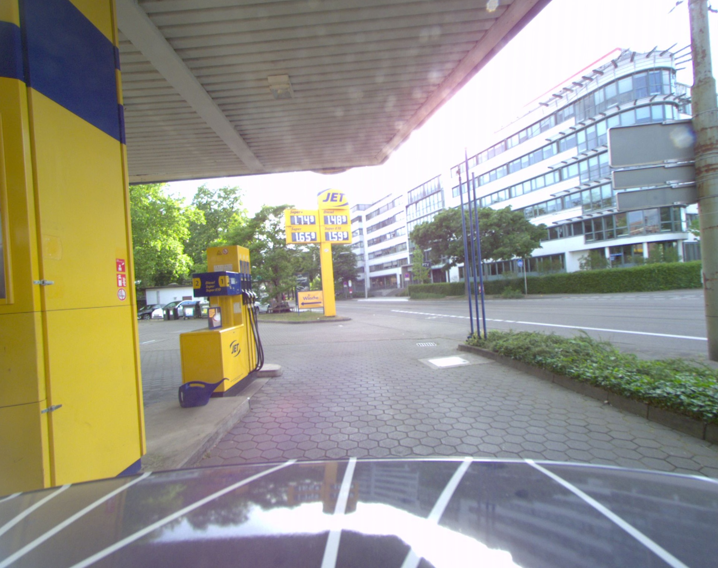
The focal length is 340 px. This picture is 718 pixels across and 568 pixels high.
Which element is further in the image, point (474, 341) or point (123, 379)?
point (474, 341)

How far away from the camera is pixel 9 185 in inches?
73.0

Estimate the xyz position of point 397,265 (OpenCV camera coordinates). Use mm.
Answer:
(8492, -3951, 74257)

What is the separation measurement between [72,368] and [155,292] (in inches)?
1511

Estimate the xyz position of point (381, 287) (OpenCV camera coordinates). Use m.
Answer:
(4.62, 0.73, 69.80)

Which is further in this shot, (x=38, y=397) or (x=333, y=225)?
(x=333, y=225)

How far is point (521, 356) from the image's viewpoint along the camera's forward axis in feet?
20.3

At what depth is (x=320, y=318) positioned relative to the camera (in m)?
20.6

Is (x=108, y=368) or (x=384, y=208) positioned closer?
(x=108, y=368)

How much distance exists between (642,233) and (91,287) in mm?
40569

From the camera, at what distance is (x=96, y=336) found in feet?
7.84

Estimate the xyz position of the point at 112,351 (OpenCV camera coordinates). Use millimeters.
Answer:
(-1825, 502, 2513)

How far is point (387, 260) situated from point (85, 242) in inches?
2889

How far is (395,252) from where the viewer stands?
71.5 metres

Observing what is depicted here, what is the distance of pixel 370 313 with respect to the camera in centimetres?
2521

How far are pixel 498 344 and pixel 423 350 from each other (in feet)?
8.67

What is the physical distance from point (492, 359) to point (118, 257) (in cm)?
662

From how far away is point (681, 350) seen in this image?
320 inches

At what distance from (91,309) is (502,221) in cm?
3191

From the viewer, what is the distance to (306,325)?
18.7 meters

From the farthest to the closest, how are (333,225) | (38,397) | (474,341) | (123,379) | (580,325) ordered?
1. (333,225)
2. (580,325)
3. (474,341)
4. (123,379)
5. (38,397)

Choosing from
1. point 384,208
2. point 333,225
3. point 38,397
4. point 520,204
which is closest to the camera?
point 38,397

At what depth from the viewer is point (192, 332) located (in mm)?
17648
